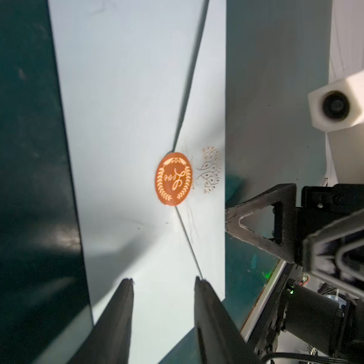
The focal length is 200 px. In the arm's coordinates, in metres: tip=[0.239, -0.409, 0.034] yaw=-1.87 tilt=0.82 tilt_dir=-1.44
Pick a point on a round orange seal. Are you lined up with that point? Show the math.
Round orange seal: pixel (173, 178)
Spot straight below the gripper: (138, 270)
Error right in the picture ≈ 0.025 m
Error up in the picture ≈ 0.044 m
Picture right, in the arm's axes = (cos(yaw), sin(yaw)) = (cos(-1.87), sin(-1.87)) = (-0.295, -0.956)
Picture up, in the arm's axes = (-sin(yaw), cos(yaw)) = (0.956, -0.295)
Move = error right · picture right + error up · picture up = 0.025 · (-0.295, -0.956) + 0.044 · (0.956, -0.295) = (0.035, -0.037) m
Goal = tip + move = (0.239, -0.409) + (0.035, -0.037) = (0.274, -0.446) m
Distance to move = √(0.035² + (-0.037)²) = 0.051 m
Lined up (within 0.02 m)? 0.051 ≥ 0.02, so no
